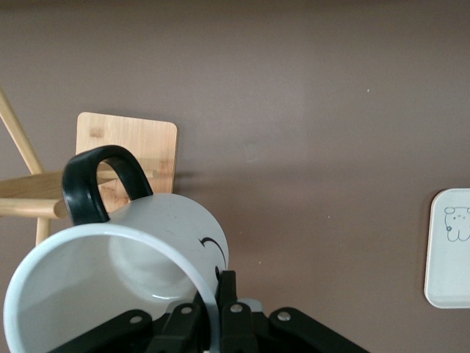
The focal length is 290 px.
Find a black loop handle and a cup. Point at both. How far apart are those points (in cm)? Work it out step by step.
Black loop handle: pixel (81, 191), depth ≈ 11.9 cm
Cup: pixel (145, 257), depth ≈ 19.4 cm
Gap in the image plane ≈ 4.8 cm
Depth gap = 19.4 - 11.9 = 7.5 cm
Straight-line distance = √(gap in the image plane² + depth gap²) = √(4.8² + 7.5²) = 8.9 cm
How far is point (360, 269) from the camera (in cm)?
50.7
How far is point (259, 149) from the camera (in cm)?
47.6
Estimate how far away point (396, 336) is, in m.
0.53
